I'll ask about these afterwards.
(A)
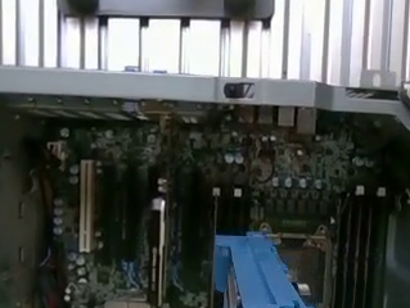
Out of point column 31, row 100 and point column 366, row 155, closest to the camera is point column 31, row 100.
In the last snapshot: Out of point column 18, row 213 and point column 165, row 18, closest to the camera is point column 18, row 213.
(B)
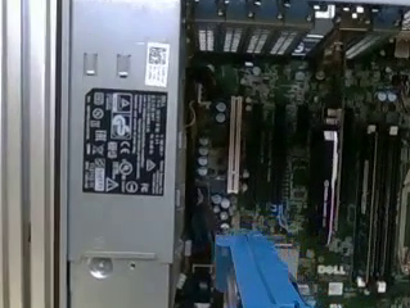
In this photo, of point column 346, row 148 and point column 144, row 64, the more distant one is point column 346, row 148.
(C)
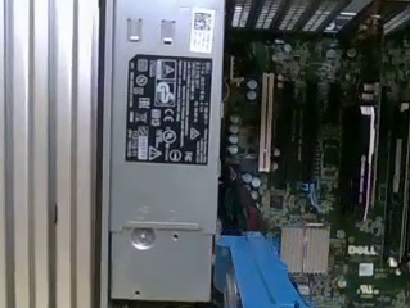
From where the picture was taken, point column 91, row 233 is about 49.4cm away.
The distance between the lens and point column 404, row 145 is 45.6cm.
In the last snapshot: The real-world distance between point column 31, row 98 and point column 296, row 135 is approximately 25.0cm.
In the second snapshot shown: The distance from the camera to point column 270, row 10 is 34.0cm.
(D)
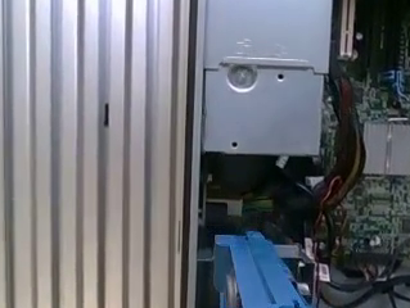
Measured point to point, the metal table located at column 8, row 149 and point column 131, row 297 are 16.9cm apart.
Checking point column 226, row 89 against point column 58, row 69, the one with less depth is point column 226, row 89.
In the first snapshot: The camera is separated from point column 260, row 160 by 48.3cm.
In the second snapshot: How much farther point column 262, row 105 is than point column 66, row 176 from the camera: 14.5cm.
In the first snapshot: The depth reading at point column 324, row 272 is 48.4cm.
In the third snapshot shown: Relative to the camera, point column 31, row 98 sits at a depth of 49.2cm.
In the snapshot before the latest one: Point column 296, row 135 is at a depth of 46.2cm.
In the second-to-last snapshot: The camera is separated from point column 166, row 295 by 31.7cm.
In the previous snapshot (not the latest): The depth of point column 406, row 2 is 35.8cm.
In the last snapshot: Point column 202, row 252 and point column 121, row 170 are 18.4cm apart.
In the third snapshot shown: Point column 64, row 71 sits 49.2cm from the camera.
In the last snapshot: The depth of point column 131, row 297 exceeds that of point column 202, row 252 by 16.6cm.
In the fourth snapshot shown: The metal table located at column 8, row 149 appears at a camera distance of 45.3cm.
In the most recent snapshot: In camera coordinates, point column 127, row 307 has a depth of 45.2cm.
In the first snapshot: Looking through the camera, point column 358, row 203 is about 48.3cm away.
